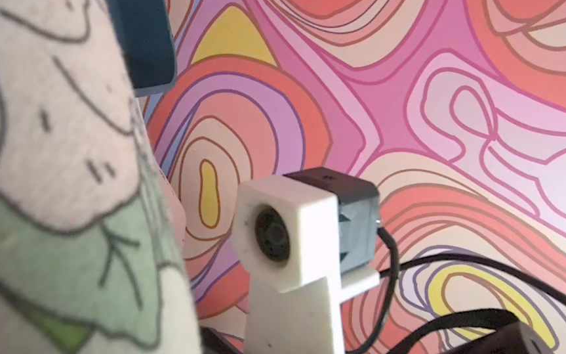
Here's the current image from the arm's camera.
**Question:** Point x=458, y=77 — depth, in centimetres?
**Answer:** 57.6 cm from the camera.

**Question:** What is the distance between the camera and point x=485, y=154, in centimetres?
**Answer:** Approximately 59.4 cm.

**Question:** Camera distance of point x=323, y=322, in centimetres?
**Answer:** Looks like 18.8 cm.

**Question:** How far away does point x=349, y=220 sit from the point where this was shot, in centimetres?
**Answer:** Depth: 18.3 cm.

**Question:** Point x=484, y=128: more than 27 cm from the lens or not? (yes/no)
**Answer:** yes

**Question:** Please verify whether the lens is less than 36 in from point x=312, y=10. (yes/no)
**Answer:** yes

